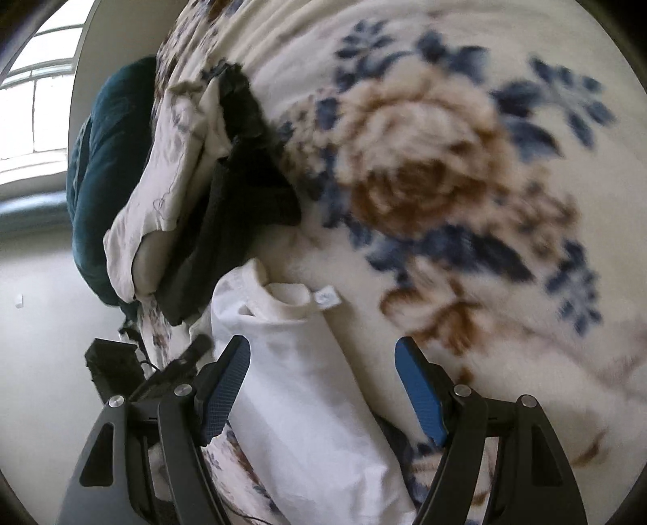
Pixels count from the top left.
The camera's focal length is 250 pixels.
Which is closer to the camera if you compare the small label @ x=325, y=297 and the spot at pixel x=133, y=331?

It looks like the small label @ x=325, y=297 is nearer.

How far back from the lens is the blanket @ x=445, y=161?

The camera is 6 in from the blanket @ x=445, y=161.

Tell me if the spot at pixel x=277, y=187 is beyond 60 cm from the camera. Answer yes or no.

No

